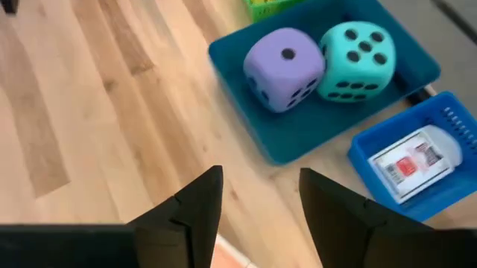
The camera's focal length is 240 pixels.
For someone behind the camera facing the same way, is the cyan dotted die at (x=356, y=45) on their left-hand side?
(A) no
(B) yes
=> A
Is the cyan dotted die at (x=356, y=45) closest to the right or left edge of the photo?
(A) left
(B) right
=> B
